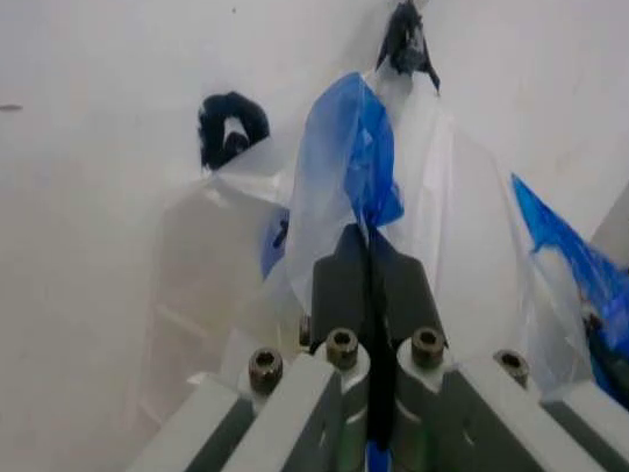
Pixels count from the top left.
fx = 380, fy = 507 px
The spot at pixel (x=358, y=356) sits 8.6 centimetres from the camera.
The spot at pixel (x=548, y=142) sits 46.2 centimetres from the camera.
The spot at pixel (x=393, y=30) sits 29.8 centimetres from the camera.
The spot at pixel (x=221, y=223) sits 32.8 centimetres from the camera.
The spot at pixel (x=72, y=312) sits 30.4 centimetres from the camera.
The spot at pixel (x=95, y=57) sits 24.7 centimetres from the camera.
